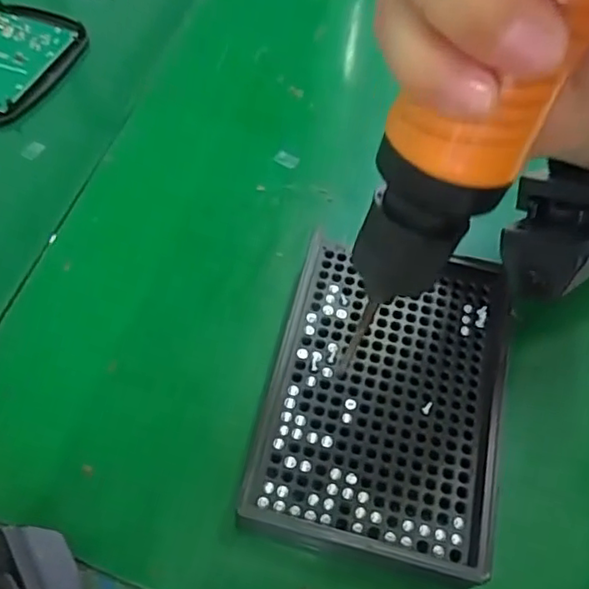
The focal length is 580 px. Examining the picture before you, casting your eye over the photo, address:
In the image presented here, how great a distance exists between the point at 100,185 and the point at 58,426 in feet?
0.449

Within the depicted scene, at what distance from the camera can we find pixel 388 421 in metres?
0.234

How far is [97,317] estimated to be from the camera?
263mm

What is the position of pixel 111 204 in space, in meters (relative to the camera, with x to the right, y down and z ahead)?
(-0.095, -0.046, 0.302)

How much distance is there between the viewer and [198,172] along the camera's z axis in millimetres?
317

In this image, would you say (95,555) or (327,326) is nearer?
(95,555)

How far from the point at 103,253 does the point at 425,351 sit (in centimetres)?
15.9

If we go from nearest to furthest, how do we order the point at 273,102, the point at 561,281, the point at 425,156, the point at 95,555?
the point at 425,156 < the point at 95,555 < the point at 561,281 < the point at 273,102

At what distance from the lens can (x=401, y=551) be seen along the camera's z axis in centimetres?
20.6

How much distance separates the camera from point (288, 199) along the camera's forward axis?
31.1 cm

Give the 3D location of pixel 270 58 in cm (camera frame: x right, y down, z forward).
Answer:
(-1.6, -14.5, 38.1)

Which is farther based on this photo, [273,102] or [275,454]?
[273,102]

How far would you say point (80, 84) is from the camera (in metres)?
0.360

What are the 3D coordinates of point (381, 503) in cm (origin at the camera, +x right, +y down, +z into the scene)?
(3.3, 7.9, 21.5)

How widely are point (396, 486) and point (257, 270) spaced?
12.3 cm

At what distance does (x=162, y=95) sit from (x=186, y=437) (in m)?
0.211

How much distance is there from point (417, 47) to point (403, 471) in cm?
15.4

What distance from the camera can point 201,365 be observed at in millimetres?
256

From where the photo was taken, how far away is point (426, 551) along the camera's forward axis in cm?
20.6

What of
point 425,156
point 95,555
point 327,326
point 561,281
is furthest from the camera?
point 327,326

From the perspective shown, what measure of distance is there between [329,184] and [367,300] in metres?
0.084

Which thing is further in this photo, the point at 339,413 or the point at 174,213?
the point at 174,213

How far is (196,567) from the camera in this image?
21.2 cm
